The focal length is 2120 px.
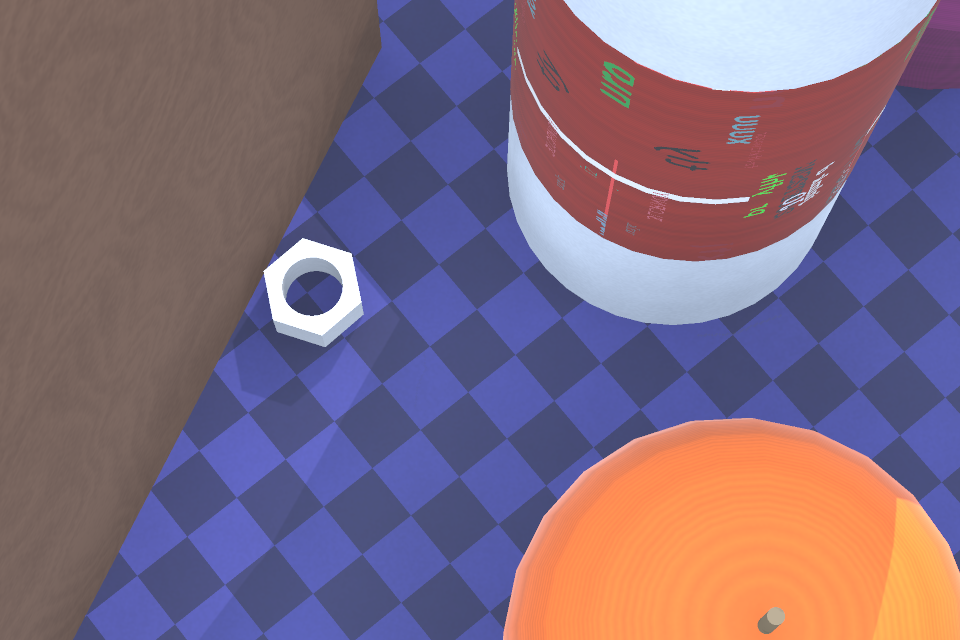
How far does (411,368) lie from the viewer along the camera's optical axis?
383 mm

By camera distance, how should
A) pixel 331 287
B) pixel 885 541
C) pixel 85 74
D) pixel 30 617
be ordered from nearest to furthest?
pixel 85 74 < pixel 885 541 < pixel 30 617 < pixel 331 287

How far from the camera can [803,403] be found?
381 mm

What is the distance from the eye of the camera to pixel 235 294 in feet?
1.224

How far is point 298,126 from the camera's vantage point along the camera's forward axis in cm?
36.3

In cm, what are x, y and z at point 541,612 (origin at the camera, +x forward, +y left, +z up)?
(31.8, -0.9, -4.4)

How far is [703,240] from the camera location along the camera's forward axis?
0.335m

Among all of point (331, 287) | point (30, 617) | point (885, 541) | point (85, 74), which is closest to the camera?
point (85, 74)

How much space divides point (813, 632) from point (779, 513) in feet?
0.060

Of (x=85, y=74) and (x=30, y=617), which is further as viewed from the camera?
(x=30, y=617)

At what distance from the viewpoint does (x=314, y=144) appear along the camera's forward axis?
381mm

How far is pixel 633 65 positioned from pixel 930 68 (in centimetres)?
12.4

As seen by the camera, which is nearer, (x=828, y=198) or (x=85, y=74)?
(x=85, y=74)

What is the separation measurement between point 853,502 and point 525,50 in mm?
83

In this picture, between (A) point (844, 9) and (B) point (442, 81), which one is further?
(B) point (442, 81)

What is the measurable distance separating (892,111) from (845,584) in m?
0.121

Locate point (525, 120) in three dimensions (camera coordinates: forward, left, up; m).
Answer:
(0.337, -0.007, 0.032)

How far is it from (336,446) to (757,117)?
125 mm

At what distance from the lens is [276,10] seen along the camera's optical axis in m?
0.318

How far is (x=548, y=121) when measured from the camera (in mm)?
322

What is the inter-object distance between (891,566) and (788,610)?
0.018 metres

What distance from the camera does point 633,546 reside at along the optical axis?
1.020 ft

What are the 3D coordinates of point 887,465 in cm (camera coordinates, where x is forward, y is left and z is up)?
(37.8, -7.3, -2.6)
